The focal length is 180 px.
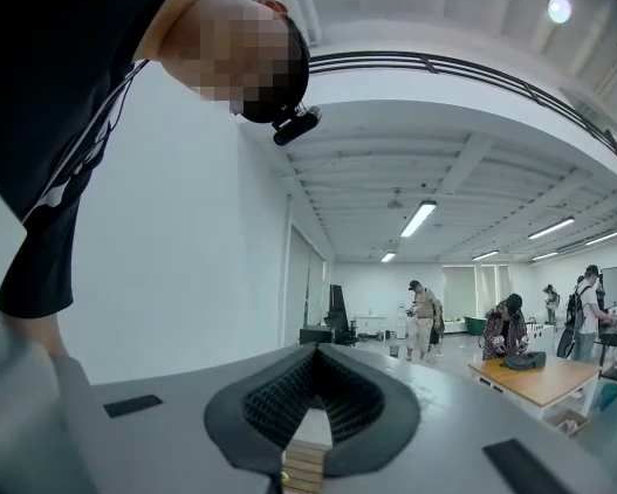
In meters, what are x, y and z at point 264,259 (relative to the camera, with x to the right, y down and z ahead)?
(-0.402, 0.110, 1.571)

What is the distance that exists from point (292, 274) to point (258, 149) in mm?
2001

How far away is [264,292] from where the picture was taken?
154.9 centimetres

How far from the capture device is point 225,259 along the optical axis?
107.4 cm

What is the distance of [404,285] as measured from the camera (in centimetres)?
496.9

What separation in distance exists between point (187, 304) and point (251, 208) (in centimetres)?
85.1

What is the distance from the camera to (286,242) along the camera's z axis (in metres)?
2.038

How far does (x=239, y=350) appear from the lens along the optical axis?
1.133m

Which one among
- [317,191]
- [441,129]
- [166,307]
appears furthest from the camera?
[317,191]

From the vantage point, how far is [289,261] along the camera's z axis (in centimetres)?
282.1

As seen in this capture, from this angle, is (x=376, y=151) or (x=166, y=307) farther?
(x=376, y=151)

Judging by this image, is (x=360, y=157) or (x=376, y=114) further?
(x=360, y=157)

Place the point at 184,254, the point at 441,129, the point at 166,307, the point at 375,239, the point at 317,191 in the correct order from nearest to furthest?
1. the point at 166,307
2. the point at 184,254
3. the point at 441,129
4. the point at 317,191
5. the point at 375,239

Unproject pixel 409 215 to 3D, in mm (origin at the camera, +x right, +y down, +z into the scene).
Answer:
(1761, -560, 2824)

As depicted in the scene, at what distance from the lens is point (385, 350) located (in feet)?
13.311

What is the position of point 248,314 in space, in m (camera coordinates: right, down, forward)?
(-0.473, 0.526, 1.301)

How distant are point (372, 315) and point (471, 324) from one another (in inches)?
138.64

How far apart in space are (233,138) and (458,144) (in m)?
1.946

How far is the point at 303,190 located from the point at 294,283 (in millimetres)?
1572

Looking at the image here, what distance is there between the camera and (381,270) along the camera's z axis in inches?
206.02

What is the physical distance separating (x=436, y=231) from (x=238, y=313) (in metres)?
3.990

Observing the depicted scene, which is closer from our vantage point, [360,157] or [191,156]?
[191,156]

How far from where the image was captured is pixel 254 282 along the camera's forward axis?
140.6 centimetres
